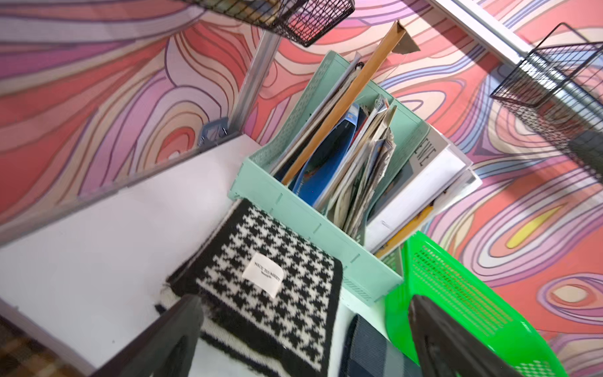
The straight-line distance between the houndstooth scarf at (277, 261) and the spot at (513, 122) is fifty-six centimetres.
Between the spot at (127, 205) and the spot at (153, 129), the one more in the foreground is the spot at (127, 205).
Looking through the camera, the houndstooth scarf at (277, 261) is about thirty-one centimetres away.
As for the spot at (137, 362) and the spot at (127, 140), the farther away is the spot at (127, 140).
